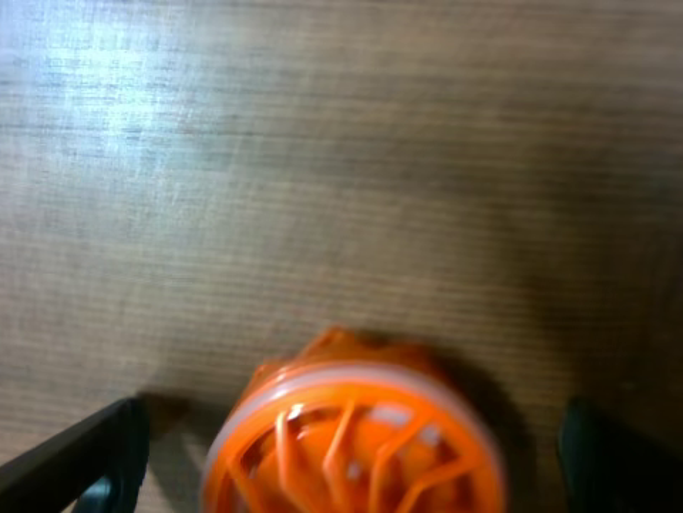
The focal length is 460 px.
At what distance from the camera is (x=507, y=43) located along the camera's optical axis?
0.274ft

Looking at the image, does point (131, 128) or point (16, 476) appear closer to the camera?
point (16, 476)

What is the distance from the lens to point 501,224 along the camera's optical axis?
0.090 meters

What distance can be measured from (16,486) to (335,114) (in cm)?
7.5

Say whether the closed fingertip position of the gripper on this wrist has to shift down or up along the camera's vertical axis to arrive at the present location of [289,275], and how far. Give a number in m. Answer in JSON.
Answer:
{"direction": "up", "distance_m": 0.030}

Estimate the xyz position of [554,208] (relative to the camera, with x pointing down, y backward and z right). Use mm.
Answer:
(-9, -89, 42)

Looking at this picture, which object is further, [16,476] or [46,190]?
[46,190]

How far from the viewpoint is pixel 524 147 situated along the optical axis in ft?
0.285

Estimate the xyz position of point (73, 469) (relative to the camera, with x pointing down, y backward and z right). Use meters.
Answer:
(0.033, -0.072, -0.042)

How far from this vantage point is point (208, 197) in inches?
3.59

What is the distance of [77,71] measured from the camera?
87 millimetres

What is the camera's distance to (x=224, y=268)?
0.094 m

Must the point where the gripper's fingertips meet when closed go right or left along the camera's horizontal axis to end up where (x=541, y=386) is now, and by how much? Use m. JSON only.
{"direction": "right", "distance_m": 0.041}

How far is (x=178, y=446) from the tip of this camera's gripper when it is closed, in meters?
0.039

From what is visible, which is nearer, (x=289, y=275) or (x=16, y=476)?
(x=16, y=476)

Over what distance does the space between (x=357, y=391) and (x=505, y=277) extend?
0.131ft

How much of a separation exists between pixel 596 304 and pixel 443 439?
4.5cm

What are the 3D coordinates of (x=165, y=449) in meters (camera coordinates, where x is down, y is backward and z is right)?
(0.043, -0.102, -0.039)

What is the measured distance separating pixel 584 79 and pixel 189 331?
0.301 ft

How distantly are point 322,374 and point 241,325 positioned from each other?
28 mm

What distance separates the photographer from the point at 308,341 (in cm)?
9.6

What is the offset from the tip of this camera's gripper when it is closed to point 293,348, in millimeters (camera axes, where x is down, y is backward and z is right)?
(-15, -2, -12)

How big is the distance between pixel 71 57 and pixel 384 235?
0.067 m

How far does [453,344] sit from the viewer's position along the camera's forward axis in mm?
95

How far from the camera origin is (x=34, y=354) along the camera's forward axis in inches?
3.90
